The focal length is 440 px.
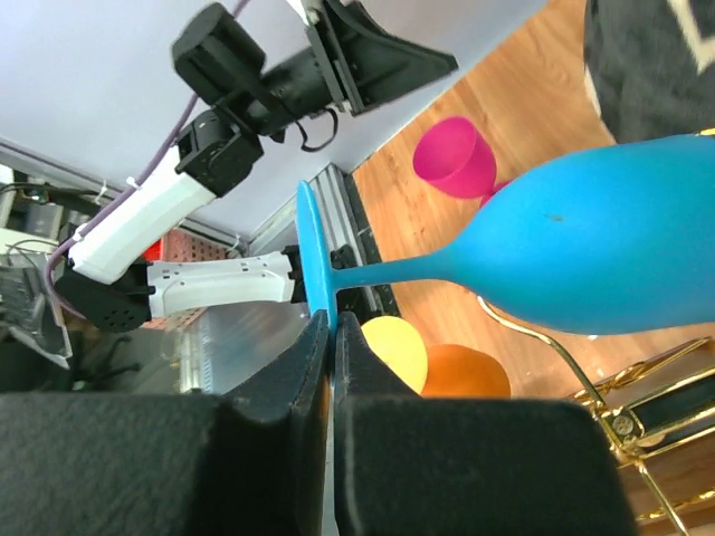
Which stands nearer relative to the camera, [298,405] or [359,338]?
[298,405]

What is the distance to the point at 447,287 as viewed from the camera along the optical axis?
637 mm

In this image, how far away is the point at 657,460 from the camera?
0.40 metres

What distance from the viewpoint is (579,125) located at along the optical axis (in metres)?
0.57

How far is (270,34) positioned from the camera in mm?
669

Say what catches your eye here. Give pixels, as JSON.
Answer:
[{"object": "blue glass", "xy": [603, 257]}]

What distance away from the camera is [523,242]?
155mm

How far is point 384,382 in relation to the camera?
0.09 m

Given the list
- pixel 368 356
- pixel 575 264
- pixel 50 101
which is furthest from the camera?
pixel 50 101

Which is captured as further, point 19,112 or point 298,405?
point 19,112

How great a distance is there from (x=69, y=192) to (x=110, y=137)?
12.2 cm

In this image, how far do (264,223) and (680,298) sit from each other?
92.4 cm

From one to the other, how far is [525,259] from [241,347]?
857mm

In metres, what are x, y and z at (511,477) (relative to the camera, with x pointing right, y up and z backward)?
(0.011, -0.015, -0.031)

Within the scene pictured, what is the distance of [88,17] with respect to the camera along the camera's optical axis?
23.07 inches

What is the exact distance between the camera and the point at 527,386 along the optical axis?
519mm

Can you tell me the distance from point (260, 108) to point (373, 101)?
116 mm

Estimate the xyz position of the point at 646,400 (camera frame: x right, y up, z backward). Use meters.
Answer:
(0.285, -0.132, -0.420)
